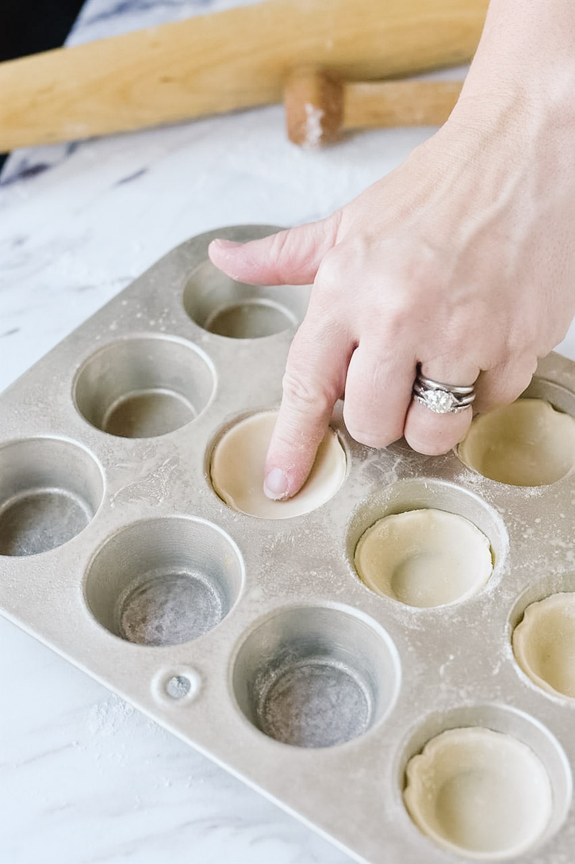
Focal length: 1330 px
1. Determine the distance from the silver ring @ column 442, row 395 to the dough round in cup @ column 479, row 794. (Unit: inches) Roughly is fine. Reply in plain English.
Roughly 5 inches in a straight line.
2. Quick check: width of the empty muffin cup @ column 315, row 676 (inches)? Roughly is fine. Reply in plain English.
I'd say 2 inches.
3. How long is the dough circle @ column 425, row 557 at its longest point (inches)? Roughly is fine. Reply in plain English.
2 inches, roughly.
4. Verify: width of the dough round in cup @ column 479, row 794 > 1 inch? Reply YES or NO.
YES
